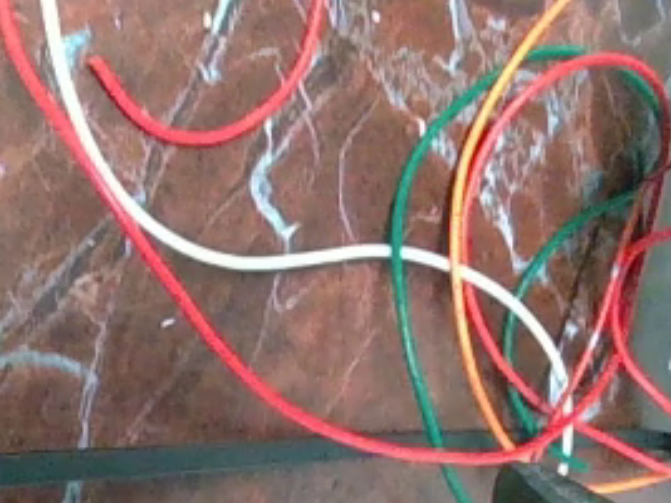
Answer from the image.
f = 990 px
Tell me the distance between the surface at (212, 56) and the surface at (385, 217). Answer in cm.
About 4.6cm.

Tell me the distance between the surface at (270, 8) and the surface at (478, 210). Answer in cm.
About 6.1cm.

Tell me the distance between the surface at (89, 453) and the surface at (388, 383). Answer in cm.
About 6.3cm.

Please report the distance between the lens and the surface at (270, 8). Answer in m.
It's 0.180m away.

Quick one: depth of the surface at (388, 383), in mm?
Maybe 196mm.

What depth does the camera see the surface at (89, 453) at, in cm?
Around 16.0cm.

